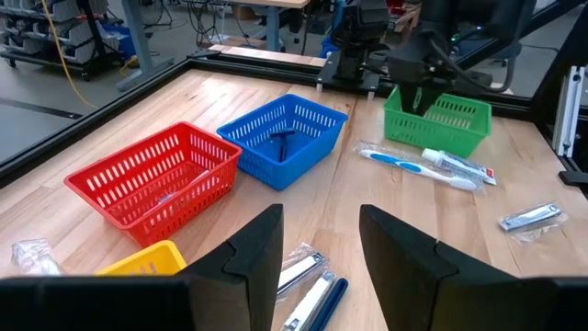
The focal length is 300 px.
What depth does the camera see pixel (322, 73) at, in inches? around 24.7 in
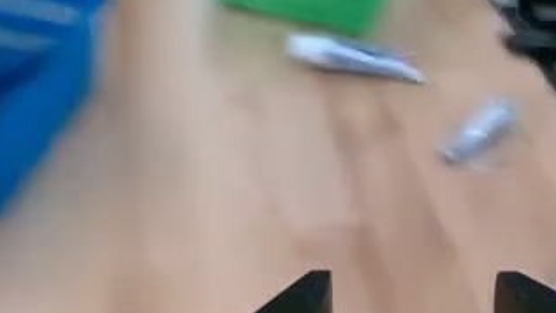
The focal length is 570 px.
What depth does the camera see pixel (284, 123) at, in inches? around 14.9 in
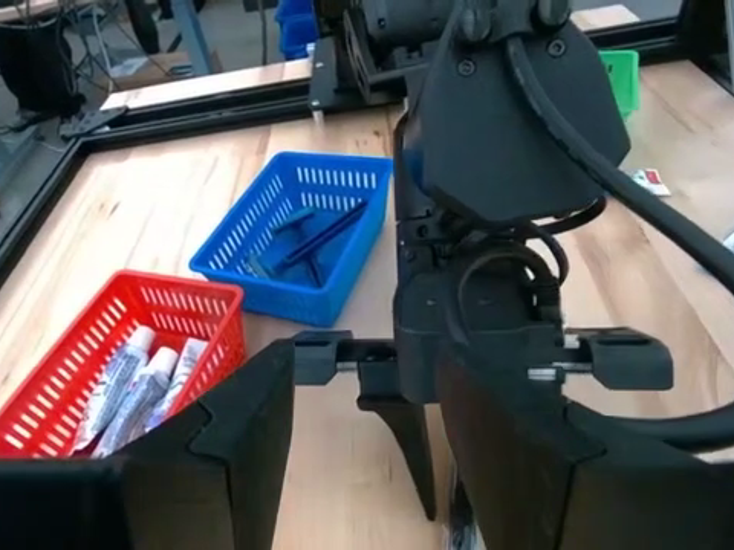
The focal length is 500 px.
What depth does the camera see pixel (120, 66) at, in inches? around 95.5 in
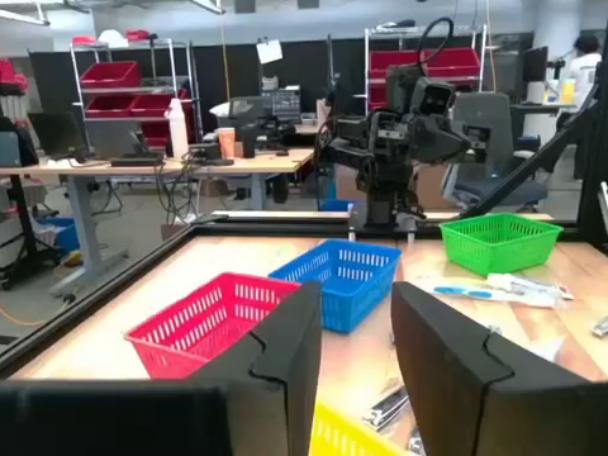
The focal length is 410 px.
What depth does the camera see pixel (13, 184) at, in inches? around 102.7 in
